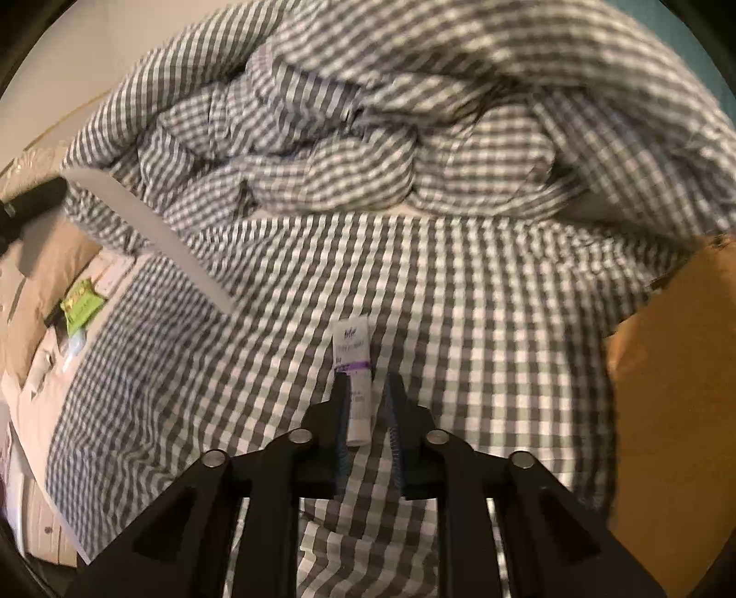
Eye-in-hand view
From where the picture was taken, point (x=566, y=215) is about 27 centimetres away.
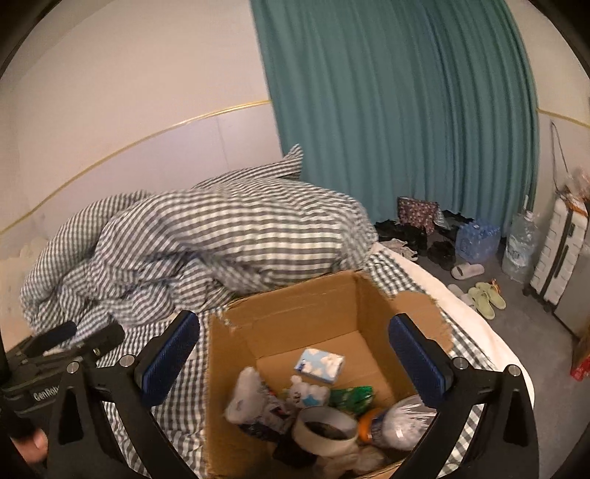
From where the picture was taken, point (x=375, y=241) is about 55 centimetres away.
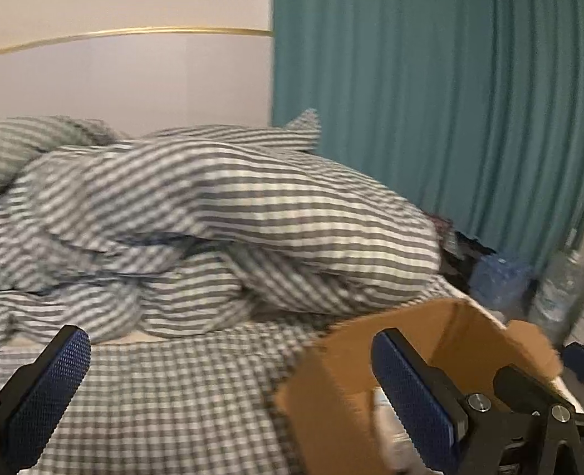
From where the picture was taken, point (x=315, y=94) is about 150 centimetres away.
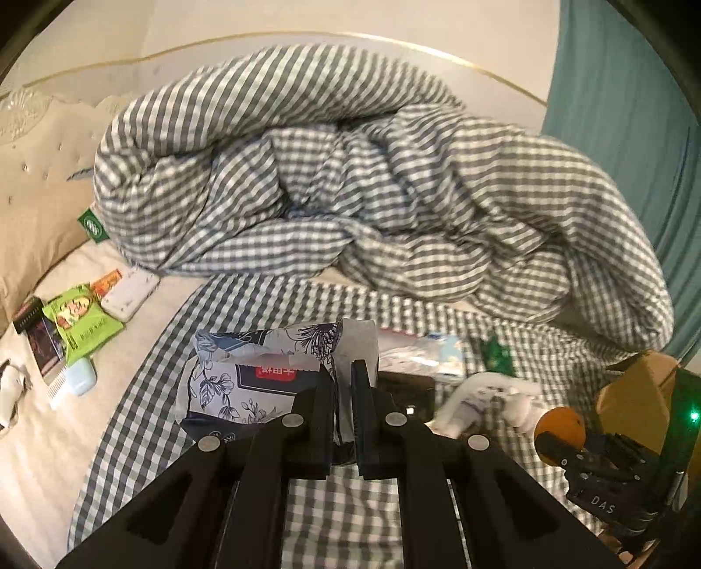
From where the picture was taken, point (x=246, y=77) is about 22 centimetres away.
